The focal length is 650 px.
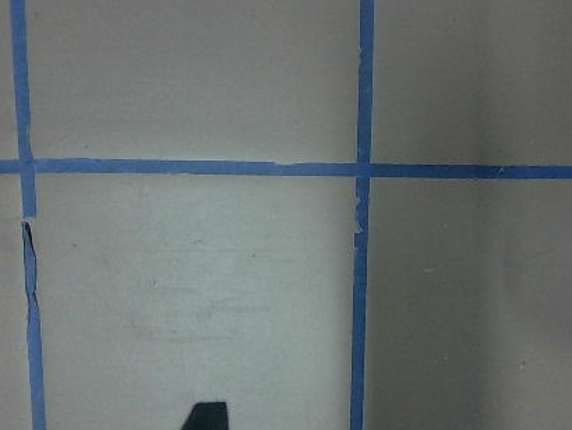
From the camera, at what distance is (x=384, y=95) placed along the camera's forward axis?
18.07 inches

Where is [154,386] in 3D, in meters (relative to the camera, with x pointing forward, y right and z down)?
(0.505, -0.100, 0.130)

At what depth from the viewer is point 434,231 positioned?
0.47 metres

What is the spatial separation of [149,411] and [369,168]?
0.819 ft

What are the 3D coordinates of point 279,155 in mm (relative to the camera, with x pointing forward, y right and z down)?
(471, -4, -43)

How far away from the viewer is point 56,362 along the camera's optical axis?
0.51 metres

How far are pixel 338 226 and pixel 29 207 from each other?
0.737ft

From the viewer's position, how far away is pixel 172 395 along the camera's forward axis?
0.51 m

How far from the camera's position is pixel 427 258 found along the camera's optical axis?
474mm

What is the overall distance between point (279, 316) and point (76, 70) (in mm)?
229

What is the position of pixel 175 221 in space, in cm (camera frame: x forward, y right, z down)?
(48.3, -8.0, 0.5)

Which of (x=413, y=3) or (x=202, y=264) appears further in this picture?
(x=202, y=264)

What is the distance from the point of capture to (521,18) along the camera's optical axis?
0.44 m

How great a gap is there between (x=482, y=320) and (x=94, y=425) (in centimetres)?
30.7

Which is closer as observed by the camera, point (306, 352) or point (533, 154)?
point (533, 154)

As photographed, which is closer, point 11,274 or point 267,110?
point 267,110

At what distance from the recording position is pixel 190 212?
48.2cm

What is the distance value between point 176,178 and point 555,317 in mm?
302

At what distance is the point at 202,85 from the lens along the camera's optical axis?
1.534ft

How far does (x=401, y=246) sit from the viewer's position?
47.4 centimetres
